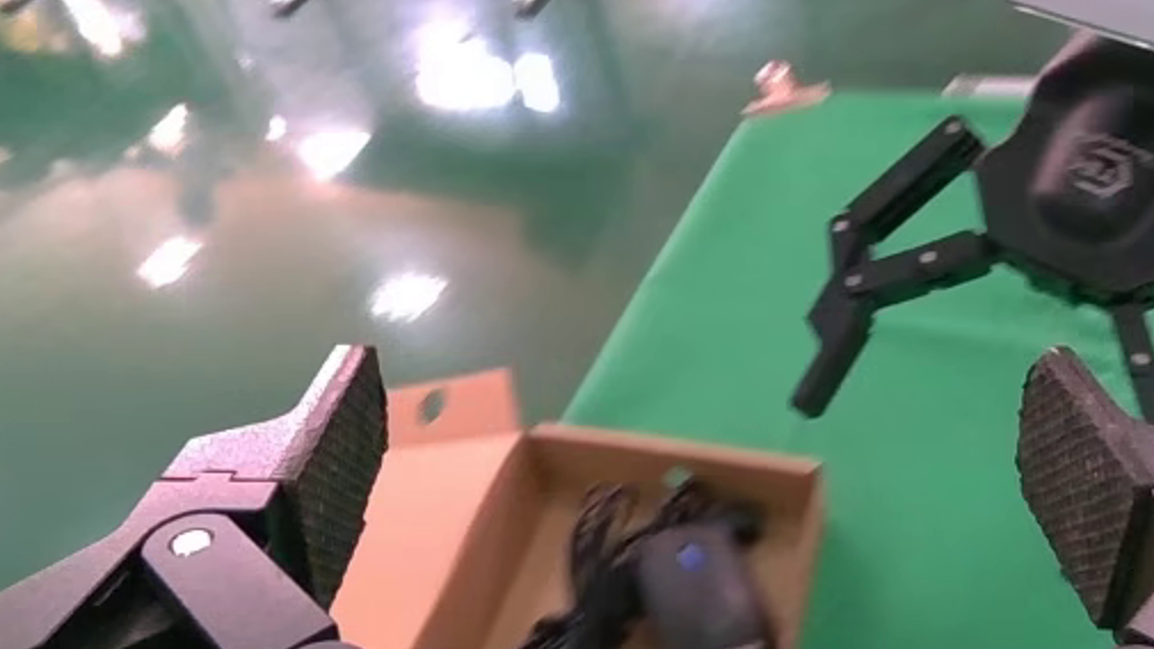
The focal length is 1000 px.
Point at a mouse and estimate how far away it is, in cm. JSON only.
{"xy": [702, 606], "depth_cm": 49.2}
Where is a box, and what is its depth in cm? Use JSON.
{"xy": [455, 579], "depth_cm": 54.7}
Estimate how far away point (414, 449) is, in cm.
64.9
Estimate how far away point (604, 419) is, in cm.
66.2
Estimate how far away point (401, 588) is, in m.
0.560
